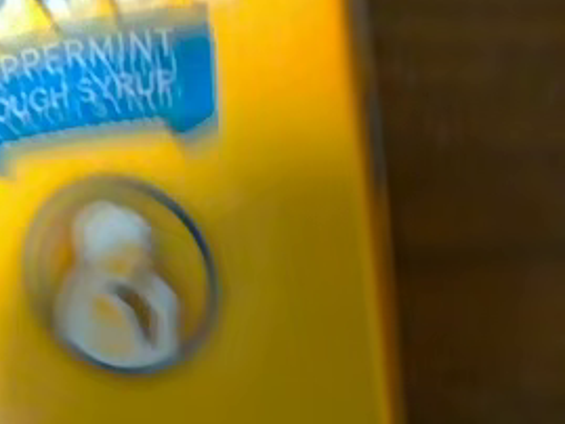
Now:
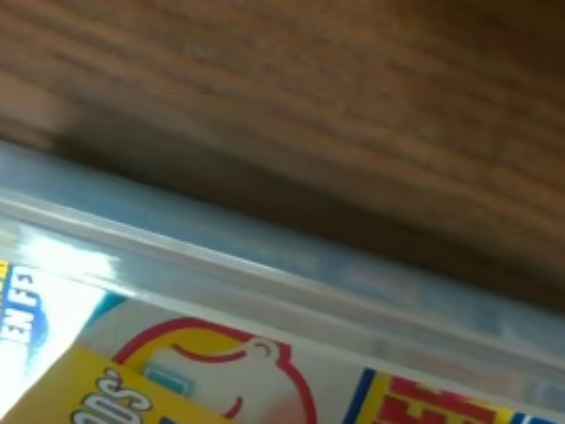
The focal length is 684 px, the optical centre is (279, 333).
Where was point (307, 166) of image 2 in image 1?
out of view
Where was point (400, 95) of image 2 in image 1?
out of view
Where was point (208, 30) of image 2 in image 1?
out of view
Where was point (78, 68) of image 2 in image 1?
out of view
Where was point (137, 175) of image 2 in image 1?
out of view
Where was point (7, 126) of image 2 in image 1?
out of view
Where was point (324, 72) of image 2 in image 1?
out of view
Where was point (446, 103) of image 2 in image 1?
out of view
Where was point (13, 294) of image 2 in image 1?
out of view
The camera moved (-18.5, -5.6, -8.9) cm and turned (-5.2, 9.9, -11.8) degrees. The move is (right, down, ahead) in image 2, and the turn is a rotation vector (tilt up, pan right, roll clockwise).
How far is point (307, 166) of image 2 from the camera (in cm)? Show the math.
Same point in image 1: out of view, so can't triangulate
Depth ≈ 17.8 cm
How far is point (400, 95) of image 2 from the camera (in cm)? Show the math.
Same point in image 1: out of view, so can't triangulate
Depth ≈ 17.2 cm
